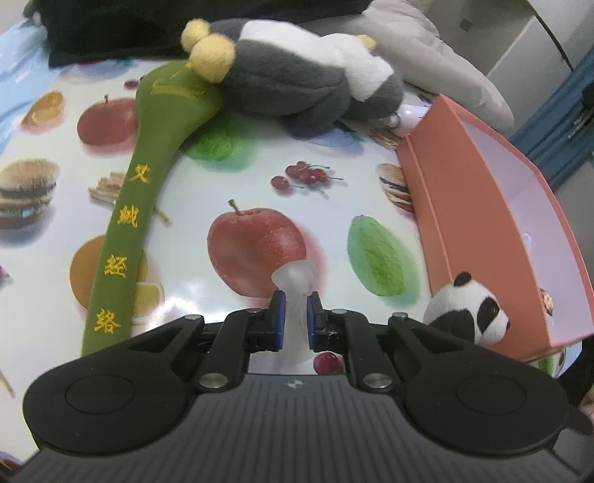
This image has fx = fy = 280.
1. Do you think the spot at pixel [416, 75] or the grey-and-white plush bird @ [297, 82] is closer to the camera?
Between the spot at pixel [416, 75] and the grey-and-white plush bird @ [297, 82], the one more in the foreground is the grey-and-white plush bird @ [297, 82].
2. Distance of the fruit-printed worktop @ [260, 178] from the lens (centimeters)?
Along the camera's viewing axis, the fruit-printed worktop @ [260, 178] is 27.6 cm out.
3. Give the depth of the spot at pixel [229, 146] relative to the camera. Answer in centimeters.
Measured from the camera, the spot at pixel [229, 146] is 28.4 cm away.
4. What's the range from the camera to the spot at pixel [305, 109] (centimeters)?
Seen from the camera, the spot at pixel [305, 109] lies at a depth of 30.3 cm.
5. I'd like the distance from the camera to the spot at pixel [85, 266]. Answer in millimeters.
Looking through the camera, the spot at pixel [85, 266] is about 168 mm away.
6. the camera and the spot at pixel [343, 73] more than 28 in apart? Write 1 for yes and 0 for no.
0
